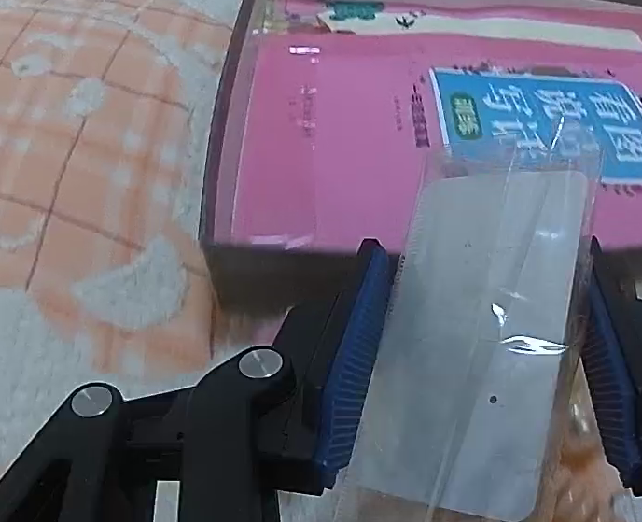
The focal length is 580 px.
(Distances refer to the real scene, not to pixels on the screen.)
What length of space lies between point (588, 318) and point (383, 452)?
45mm

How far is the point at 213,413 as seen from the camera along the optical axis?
0.251 feet

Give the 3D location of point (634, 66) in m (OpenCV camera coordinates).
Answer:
(0.194, -0.118, 0.306)

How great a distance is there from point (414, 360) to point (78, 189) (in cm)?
17.4

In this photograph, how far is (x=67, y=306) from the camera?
19.3cm

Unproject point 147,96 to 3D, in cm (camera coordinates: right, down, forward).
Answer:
(-8.7, -7.3, 26.3)

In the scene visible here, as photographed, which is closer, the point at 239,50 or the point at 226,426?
the point at 226,426

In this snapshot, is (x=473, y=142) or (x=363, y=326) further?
(x=473, y=142)

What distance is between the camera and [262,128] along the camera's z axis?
10.10 inches

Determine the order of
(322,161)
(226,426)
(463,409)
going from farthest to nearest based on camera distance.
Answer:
(322,161)
(463,409)
(226,426)

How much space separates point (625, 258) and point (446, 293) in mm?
105

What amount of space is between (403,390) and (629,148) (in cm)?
22.2

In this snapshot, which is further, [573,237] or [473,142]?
[473,142]

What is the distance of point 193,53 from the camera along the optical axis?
28.8 centimetres

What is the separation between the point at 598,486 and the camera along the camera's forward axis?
0.155m

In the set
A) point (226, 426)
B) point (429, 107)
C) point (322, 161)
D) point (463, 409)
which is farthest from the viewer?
point (429, 107)

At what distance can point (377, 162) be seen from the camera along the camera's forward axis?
246 millimetres

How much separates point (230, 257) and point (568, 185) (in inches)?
4.11

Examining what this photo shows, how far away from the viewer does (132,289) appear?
202mm

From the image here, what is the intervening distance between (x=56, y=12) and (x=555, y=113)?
0.299 m

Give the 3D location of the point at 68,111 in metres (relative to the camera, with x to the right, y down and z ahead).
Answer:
(-0.125, -0.062, 0.253)

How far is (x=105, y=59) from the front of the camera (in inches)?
10.95

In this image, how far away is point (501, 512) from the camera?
0.278 feet
